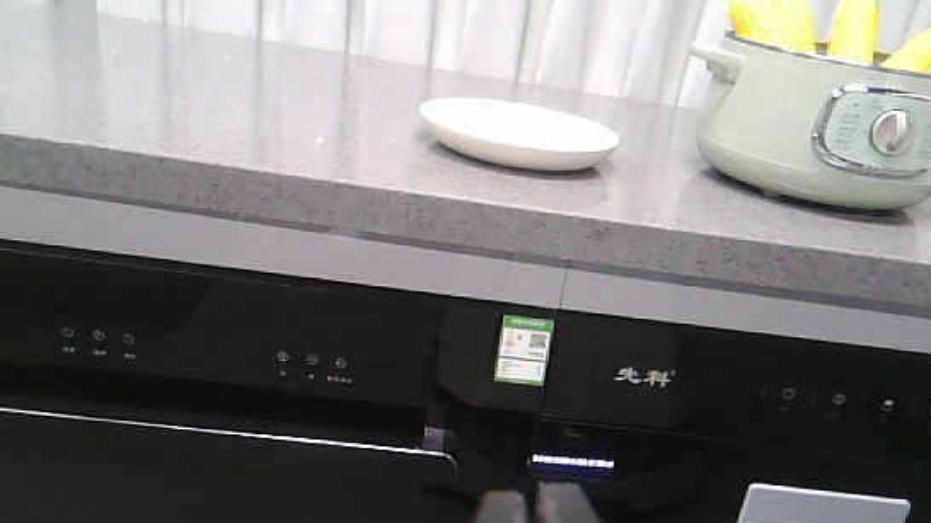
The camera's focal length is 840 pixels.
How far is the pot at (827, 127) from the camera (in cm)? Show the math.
Real size ≈ 12.2 cm
Endpoints: (816, 200), (838, 61)
Size in pixels = sqrt((838 - 816)^2 + (200 - 61)^2) = 141 px
Depth = focal length * real size / size in pixels = 840 * 12.2 / 141 = 72.7 cm
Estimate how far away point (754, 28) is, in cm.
81.9
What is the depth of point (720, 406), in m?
0.770
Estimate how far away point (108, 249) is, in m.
0.676
